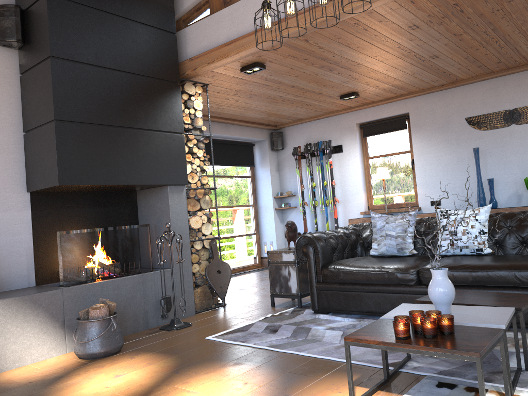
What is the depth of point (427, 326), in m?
2.22
